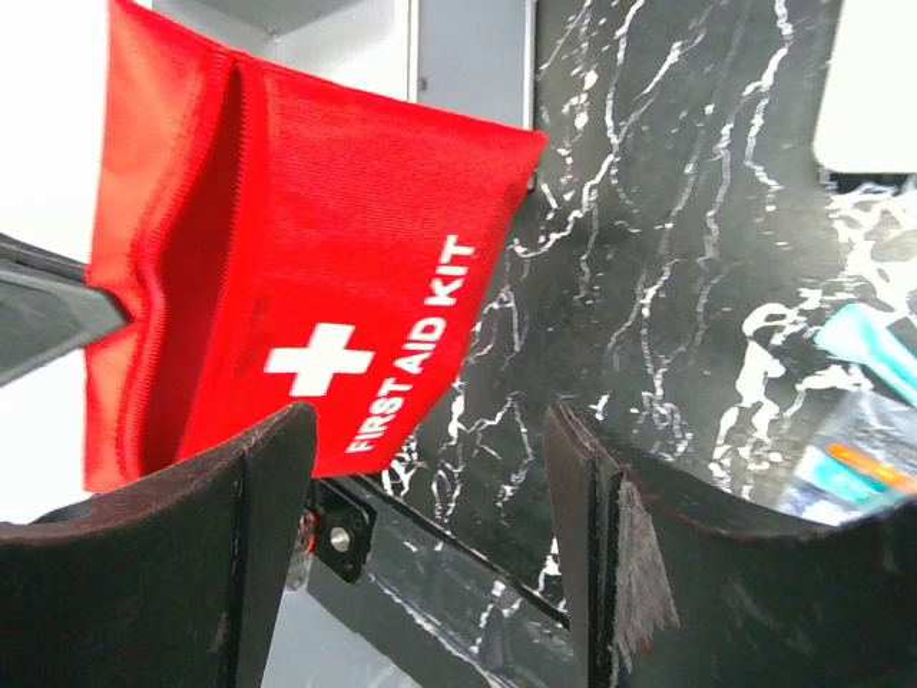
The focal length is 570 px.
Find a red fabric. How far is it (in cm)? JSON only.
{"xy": [288, 211], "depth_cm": 15.8}
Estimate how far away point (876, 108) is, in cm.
23.4
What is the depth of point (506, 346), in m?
0.357
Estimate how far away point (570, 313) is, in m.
0.330
